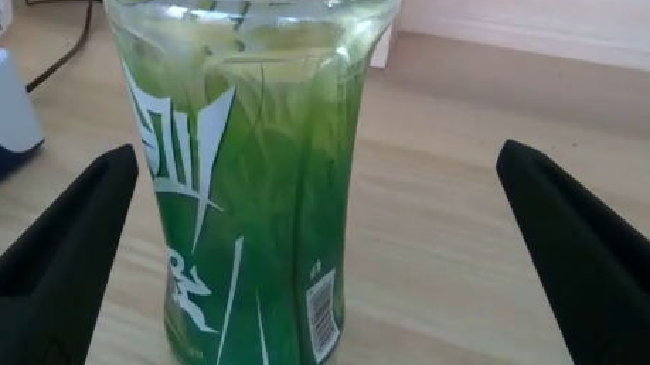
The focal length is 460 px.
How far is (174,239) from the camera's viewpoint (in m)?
0.130

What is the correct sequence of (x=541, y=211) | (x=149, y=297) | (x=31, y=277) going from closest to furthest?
(x=31, y=277)
(x=541, y=211)
(x=149, y=297)

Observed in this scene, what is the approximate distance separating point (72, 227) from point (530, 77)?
1.458 ft

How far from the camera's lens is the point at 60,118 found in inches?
13.16

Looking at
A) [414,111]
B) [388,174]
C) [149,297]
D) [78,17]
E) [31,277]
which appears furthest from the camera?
[78,17]

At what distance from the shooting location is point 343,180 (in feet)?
0.425

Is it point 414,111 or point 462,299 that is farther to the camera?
point 414,111

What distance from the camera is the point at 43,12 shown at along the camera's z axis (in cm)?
49.9

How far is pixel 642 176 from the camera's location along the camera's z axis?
1.093 ft

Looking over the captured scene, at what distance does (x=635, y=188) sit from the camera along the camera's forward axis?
321 mm

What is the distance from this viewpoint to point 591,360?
0.090m

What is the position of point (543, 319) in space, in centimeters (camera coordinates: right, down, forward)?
(10.4, 6.5, 23.2)

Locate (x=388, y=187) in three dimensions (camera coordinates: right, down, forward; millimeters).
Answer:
(41, 3, 302)

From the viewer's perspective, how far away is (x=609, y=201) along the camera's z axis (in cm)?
30.9

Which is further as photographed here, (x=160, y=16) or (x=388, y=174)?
(x=388, y=174)

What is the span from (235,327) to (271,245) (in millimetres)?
36

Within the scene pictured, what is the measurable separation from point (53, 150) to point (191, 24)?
26.6 cm

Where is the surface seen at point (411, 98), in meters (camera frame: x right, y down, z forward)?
(0.073, -0.072, 0.401)

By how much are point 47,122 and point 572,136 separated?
394 millimetres

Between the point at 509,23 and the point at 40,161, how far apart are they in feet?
1.399

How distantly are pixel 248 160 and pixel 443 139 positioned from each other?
26.9 cm

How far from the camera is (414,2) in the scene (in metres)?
0.467

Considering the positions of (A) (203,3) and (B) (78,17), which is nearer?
(A) (203,3)
